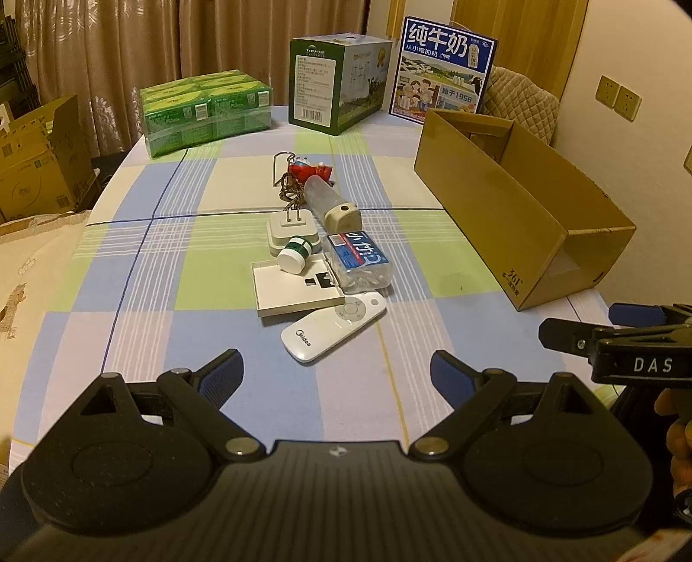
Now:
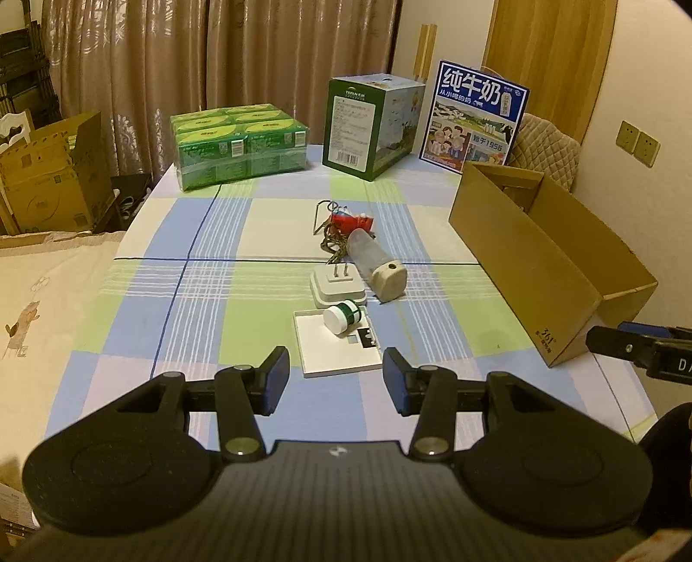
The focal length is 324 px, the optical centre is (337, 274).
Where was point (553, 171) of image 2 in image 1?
[531, 125]
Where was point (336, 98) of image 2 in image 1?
[298, 57]
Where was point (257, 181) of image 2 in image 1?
[223, 142]
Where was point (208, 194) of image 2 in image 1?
[175, 158]
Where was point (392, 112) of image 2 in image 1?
[355, 67]
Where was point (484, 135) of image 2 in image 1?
[452, 88]
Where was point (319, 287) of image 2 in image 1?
[272, 232]
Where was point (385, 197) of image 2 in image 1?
[350, 150]
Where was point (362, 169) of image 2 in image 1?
[327, 124]
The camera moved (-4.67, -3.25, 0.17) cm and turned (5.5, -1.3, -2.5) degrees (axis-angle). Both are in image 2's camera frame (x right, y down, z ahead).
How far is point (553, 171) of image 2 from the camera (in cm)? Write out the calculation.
In image 1: (531, 125)
Lens distortion: too large to triangulate
Estimated depth: about 82.6 cm
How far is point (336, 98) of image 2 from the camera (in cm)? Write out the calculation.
In image 1: (298, 57)
Lens distortion: too large to triangulate
Estimated depth: about 58.8 cm
